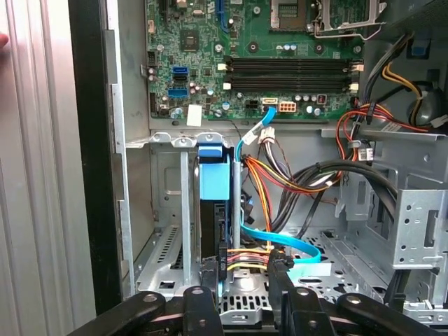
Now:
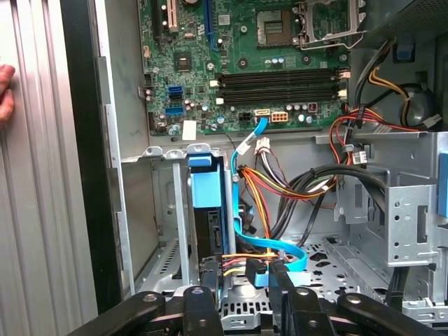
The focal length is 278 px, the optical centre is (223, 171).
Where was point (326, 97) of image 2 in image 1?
[336, 90]
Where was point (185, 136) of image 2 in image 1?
[190, 122]
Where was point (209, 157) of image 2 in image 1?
[220, 148]
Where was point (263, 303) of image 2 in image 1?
[263, 297]
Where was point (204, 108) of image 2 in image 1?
[209, 93]
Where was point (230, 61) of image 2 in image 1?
[240, 44]
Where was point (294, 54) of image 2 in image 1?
[307, 41]
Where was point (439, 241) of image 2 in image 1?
[445, 246]
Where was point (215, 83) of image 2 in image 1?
[224, 67]
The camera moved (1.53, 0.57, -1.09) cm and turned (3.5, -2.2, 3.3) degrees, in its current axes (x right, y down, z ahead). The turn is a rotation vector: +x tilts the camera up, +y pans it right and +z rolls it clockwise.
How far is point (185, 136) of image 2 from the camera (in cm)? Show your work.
Same point in image 1: (190, 122)
Lens distortion: small
Without the rotation = (190, 122) rotated by (-3.5, 2.2, -3.3) degrees = (199, 141)
Disparity in x = 199 - 185 = 14 px
Pixels from centre = 199 - 223 = -24 px
Depth = (focal length × move right - pixels from centre × move ahead) / disparity = (278 × 1.53 - (-24) × (-1.09)) / 14 = (425.34 - 26.16) / 14 = 399.18 / 14 = 28.5 cm
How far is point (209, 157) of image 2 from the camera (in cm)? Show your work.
Same point in image 1: (220, 148)
Lens distortion: small
Without the rotation = (220, 148) rotated by (-3.5, 2.2, -3.3) degrees = (230, 165)
Disparity in x = 230 - 209 = 21 px
Pixels from centre = 230 - 223 = 7 px
Depth = (focal length × move right - pixels from centre × move ahead) / disparity = (278 × 1.53 - 7 × (-1.09)) / 21 = (425.34 - (-7.63)) / 21 = 432.97 / 21 = 20.6 cm
